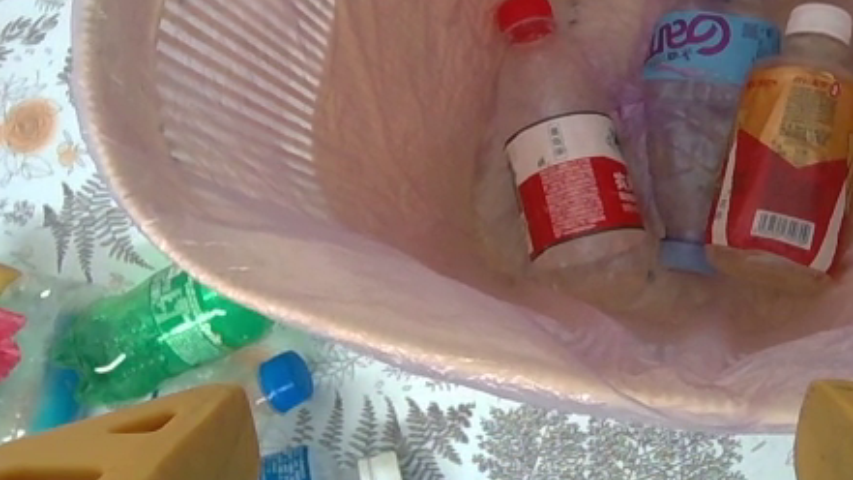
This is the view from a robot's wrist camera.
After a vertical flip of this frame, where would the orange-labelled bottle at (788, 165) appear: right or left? right
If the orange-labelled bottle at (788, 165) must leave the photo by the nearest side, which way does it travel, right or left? right
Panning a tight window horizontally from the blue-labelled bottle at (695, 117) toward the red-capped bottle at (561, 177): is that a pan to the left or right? left
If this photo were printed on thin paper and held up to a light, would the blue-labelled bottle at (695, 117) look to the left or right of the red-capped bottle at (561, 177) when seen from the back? left
